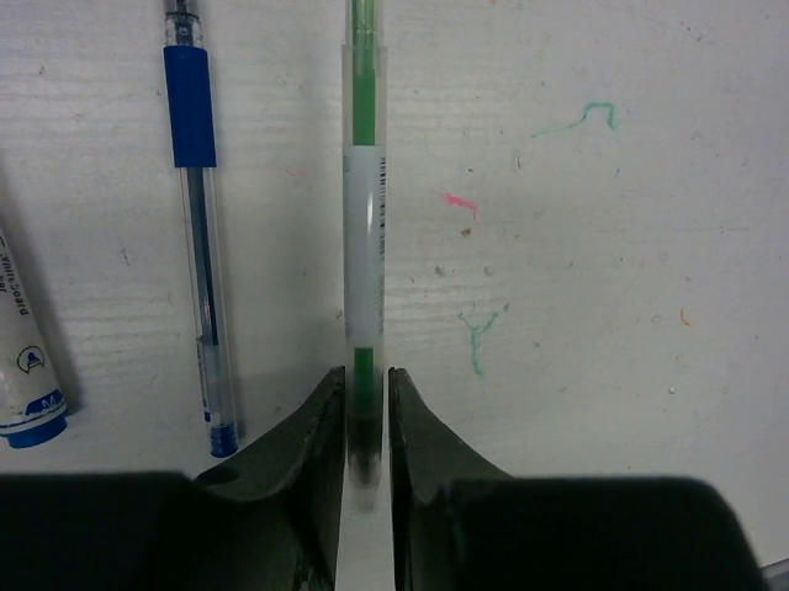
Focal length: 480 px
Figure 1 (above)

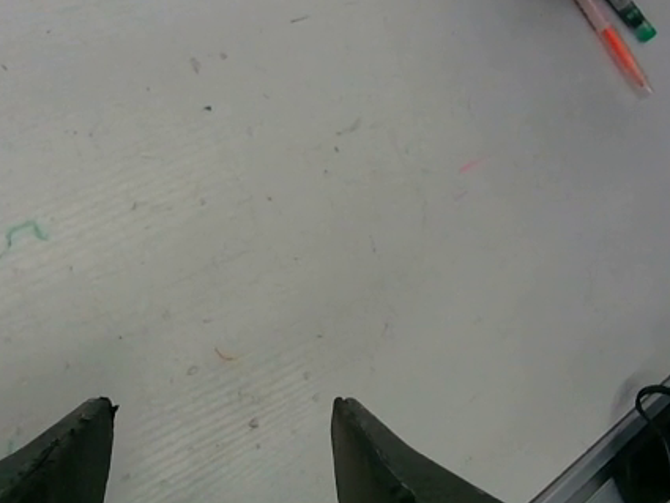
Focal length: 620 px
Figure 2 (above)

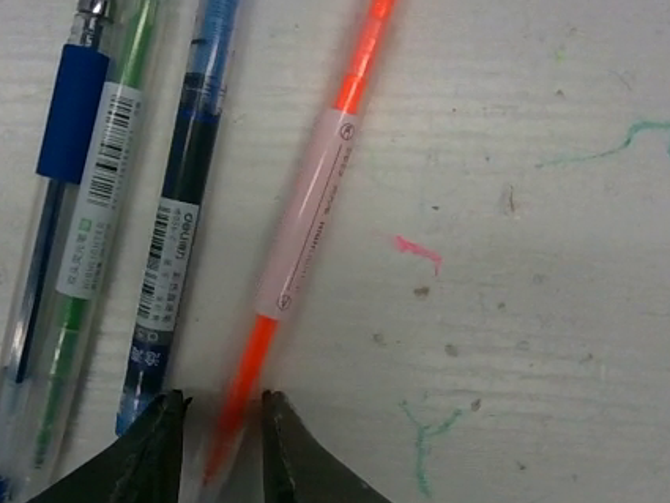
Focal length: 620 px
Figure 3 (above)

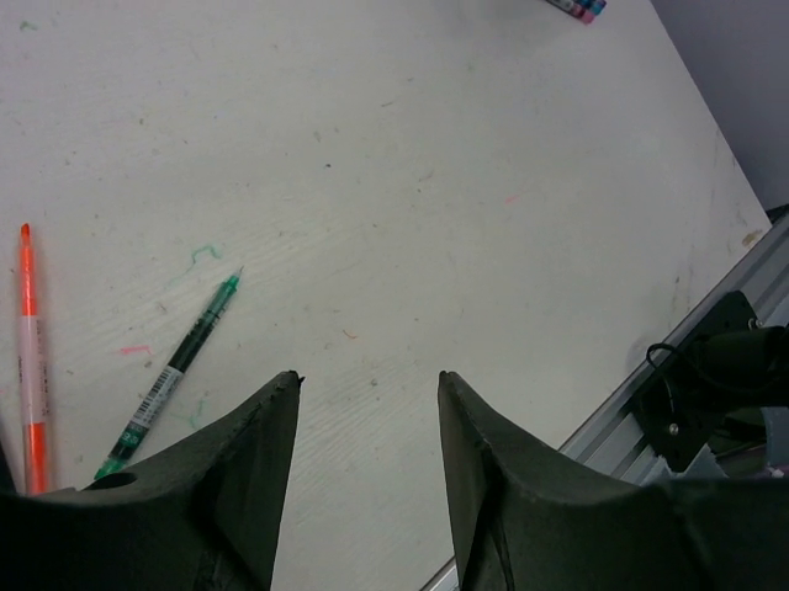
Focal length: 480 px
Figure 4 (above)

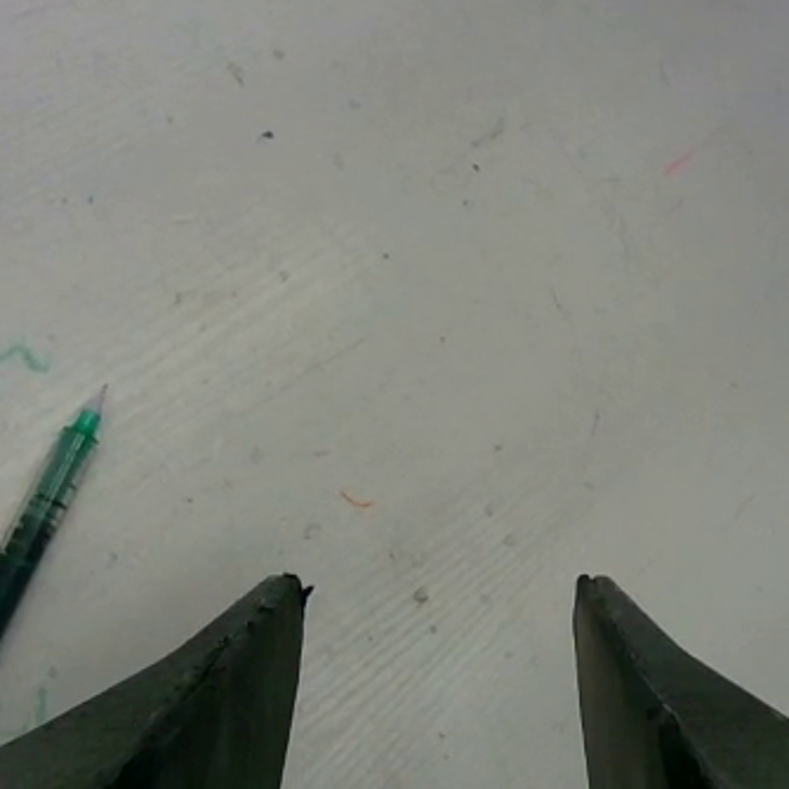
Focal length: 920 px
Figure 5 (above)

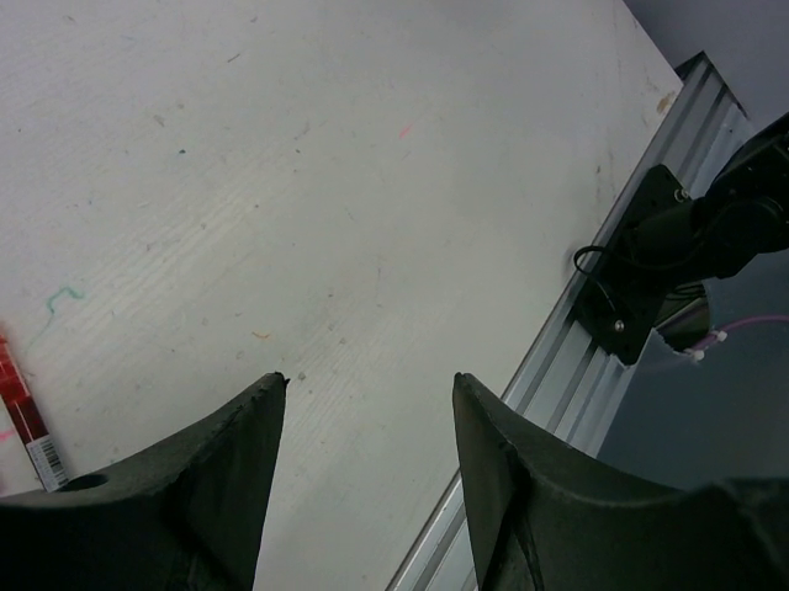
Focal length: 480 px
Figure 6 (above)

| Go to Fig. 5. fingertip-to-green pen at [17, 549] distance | 12.5 cm. |
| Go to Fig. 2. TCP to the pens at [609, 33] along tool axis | 30.6 cm. |
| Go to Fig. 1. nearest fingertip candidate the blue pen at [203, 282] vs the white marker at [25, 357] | The blue pen. |
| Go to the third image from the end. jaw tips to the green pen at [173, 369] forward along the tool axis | 5.5 cm. |
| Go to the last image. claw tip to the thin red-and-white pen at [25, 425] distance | 16.5 cm. |
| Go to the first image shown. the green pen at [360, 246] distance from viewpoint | 14.4 cm. |
